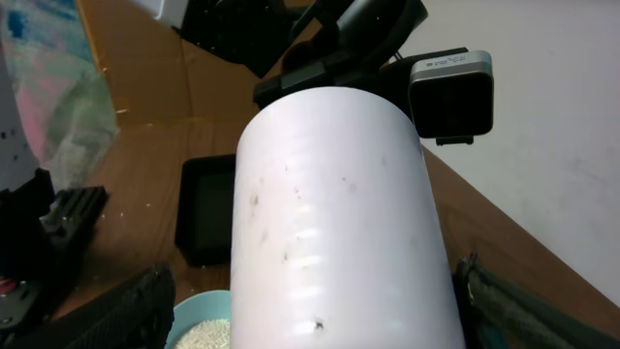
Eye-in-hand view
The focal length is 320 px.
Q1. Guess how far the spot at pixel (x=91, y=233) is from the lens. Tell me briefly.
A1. The spot at pixel (x=91, y=233) has a depth from the camera of 52.3 cm.

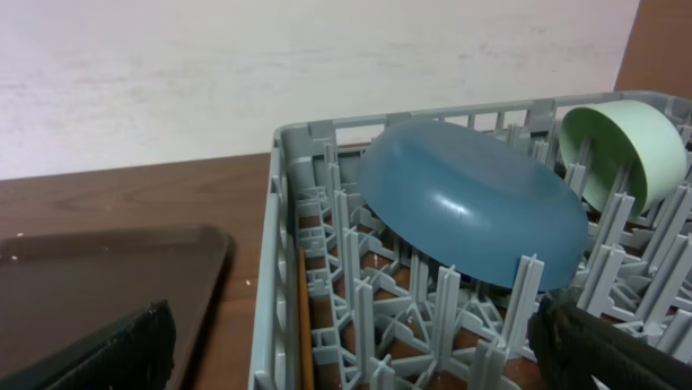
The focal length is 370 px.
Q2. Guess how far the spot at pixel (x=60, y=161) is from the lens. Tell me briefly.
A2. The spot at pixel (x=60, y=161) has a depth from the camera of 57.4 cm.

